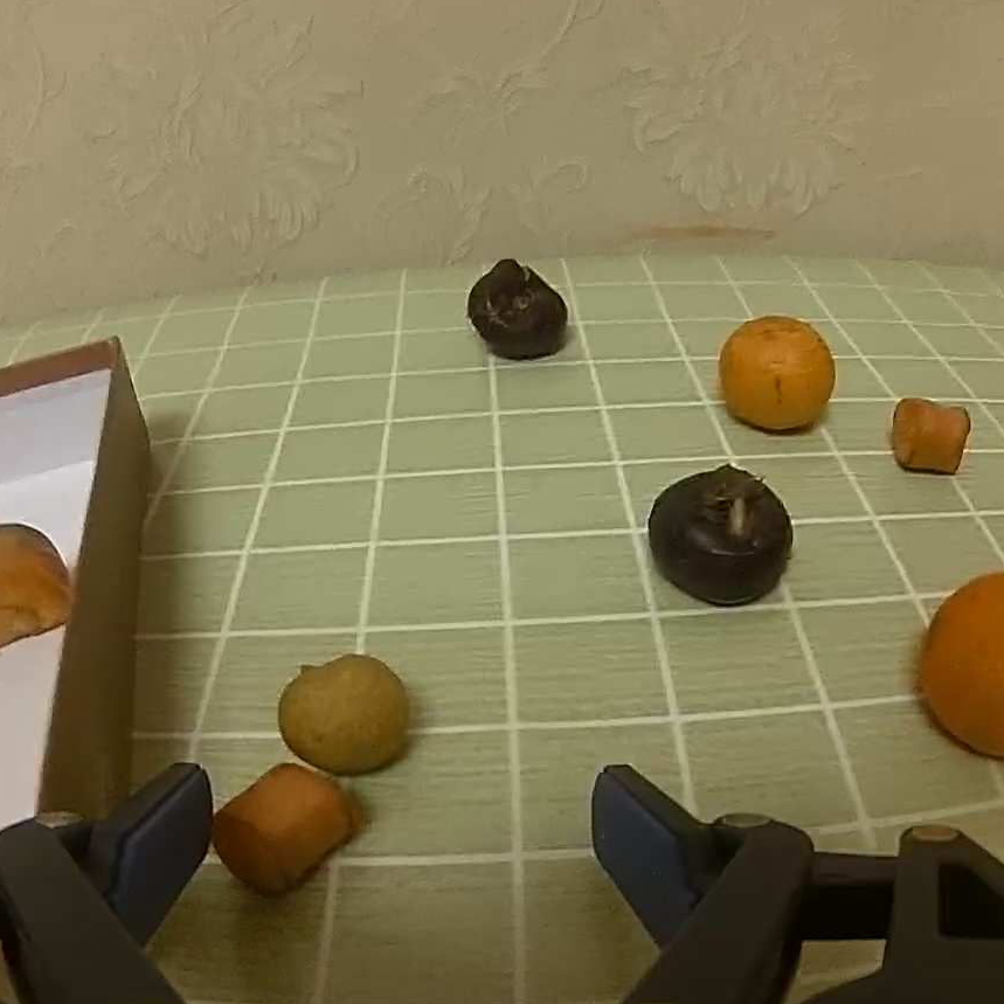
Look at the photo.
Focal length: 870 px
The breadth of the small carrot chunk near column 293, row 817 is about 0.027 m.
